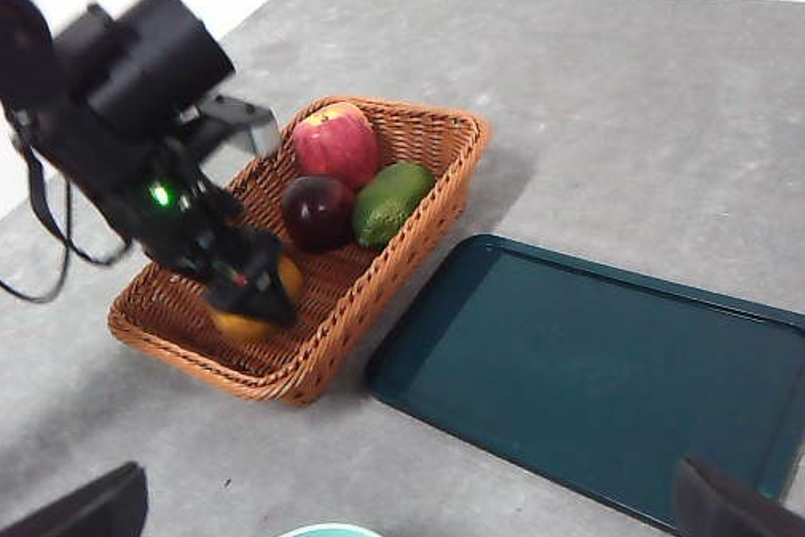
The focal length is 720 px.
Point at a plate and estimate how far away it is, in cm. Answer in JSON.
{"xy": [604, 375], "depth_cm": 45.4}
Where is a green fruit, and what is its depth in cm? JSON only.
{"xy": [392, 201], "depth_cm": 53.4}
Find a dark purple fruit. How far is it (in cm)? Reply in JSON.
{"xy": [316, 209], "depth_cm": 54.6}
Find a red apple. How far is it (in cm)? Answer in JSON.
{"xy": [337, 142], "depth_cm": 58.1}
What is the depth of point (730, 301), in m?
0.46
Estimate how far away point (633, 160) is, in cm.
57.8
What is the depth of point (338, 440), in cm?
48.0
